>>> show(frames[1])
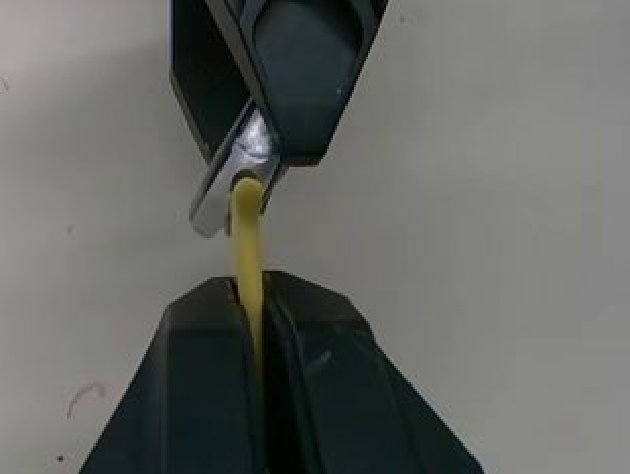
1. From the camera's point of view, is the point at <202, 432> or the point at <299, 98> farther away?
the point at <299, 98>
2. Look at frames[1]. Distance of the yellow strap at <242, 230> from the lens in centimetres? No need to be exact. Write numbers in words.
ten centimetres
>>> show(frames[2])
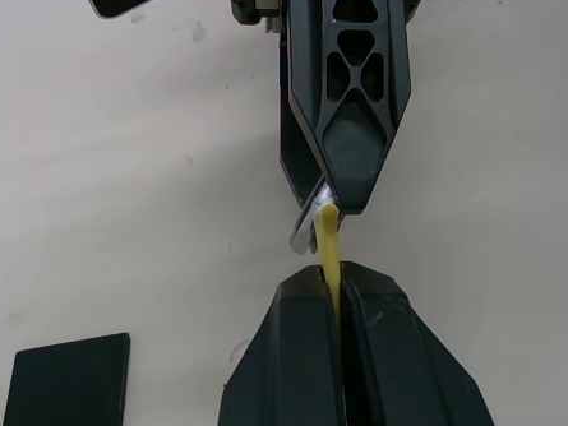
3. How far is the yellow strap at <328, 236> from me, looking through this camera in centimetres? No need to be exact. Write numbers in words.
ten centimetres
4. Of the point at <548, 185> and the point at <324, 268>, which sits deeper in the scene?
the point at <548, 185>
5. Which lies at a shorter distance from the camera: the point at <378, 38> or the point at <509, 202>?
the point at <378, 38>
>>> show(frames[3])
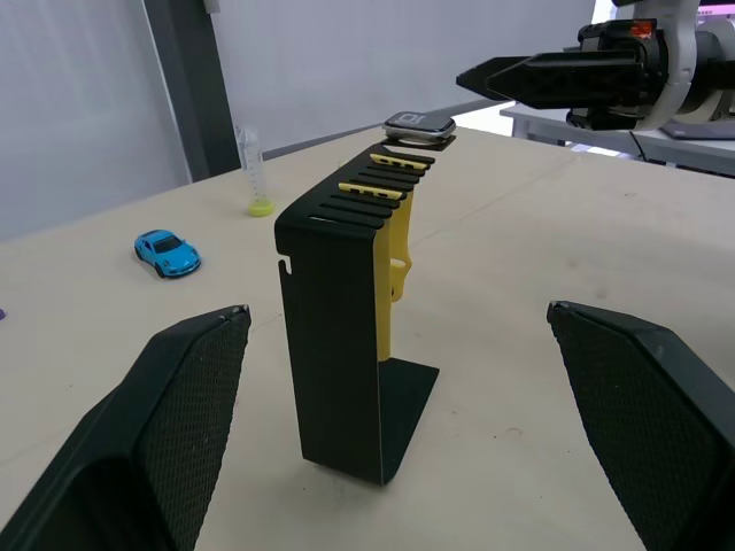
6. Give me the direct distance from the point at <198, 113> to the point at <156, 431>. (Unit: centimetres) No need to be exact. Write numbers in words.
ninety centimetres
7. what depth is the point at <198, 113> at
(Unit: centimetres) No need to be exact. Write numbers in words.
eighty-five centimetres
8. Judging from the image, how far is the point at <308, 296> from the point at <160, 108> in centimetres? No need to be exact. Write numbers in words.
eighty centimetres
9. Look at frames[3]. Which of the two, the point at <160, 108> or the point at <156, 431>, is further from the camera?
the point at <160, 108>
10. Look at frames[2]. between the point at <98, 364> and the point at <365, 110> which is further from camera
the point at <98, 364>
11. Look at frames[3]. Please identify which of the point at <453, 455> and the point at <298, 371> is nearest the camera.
the point at <298, 371>
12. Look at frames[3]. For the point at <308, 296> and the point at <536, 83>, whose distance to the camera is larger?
the point at <536, 83>
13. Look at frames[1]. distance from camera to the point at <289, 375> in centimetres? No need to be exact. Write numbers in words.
seven centimetres
